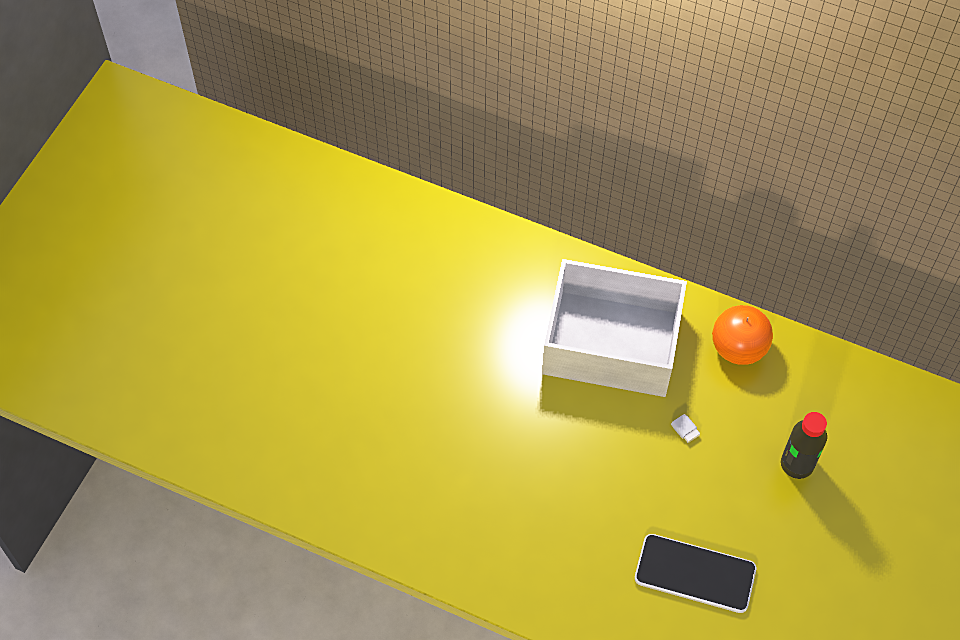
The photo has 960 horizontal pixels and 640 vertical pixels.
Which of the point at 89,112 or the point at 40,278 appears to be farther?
the point at 89,112

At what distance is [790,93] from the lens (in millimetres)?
2219

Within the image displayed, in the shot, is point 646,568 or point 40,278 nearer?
point 646,568

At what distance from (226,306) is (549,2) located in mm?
636

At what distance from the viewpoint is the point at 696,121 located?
235.9 centimetres

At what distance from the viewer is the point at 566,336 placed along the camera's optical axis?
7.388 feet

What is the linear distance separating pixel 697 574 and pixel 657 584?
55mm

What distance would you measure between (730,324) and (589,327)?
0.667ft

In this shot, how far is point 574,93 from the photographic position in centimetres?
242.9

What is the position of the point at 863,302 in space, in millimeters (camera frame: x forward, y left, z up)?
(2554, -616, 28)

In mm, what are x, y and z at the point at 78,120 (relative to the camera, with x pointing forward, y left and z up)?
(2438, 616, 306)

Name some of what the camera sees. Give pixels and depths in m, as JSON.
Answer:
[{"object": "plug", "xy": [685, 428], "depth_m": 2.172}, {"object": "bottle", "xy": [805, 446], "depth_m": 2.069}]

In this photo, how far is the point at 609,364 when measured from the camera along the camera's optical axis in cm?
216.1

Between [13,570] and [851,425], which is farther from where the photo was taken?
[13,570]

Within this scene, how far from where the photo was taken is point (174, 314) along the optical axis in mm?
2269

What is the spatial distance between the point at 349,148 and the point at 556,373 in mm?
809

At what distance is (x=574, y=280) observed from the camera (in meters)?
2.25

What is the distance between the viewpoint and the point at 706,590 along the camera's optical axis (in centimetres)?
206.0
